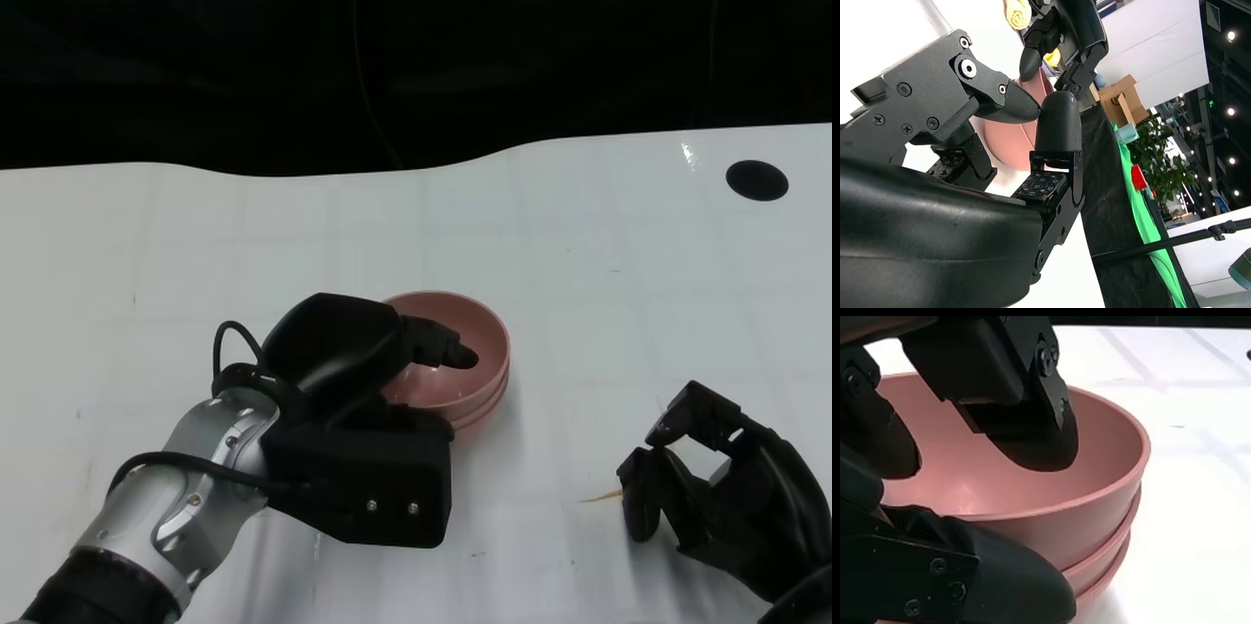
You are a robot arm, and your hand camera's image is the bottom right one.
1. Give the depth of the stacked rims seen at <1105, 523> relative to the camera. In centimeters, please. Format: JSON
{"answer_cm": 15.5}
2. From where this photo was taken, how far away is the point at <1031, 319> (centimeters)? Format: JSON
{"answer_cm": 12.4}
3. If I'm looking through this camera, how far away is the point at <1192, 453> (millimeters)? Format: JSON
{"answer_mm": 348}
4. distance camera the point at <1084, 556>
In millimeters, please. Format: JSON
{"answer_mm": 157}
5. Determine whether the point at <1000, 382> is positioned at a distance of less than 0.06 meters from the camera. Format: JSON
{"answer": false}
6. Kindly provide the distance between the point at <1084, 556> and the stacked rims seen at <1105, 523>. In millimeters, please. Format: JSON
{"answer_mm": 11}
